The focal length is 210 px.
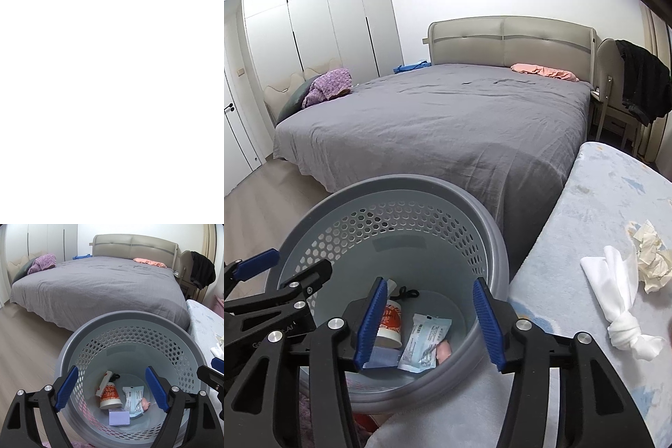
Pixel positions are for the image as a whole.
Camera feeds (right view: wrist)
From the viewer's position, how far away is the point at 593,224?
0.701ft

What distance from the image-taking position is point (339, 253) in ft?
0.951

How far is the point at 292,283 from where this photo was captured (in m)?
0.105

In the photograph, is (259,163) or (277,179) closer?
(277,179)

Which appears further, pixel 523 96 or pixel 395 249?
pixel 523 96

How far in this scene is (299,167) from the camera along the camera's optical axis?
0.897 metres

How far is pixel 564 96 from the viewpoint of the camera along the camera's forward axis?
0.619m

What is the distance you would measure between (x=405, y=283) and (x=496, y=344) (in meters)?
0.340

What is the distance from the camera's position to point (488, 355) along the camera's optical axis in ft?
0.434

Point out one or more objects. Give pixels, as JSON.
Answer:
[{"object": "knotted white cloth", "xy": [623, 310]}, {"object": "crumpled cream paper wad", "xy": [654, 257]}]

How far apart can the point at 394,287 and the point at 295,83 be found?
224.8 cm

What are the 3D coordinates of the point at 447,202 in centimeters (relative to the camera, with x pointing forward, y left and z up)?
(24.2, 0.0, 2.5)

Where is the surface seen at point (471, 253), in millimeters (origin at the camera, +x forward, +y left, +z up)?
(248, -28, -34)

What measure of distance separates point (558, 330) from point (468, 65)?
228.8cm

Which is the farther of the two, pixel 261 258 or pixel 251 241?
pixel 251 241

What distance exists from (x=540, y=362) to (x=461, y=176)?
0.923 ft

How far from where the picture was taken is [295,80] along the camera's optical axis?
1.317m

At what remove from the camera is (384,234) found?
31.9cm
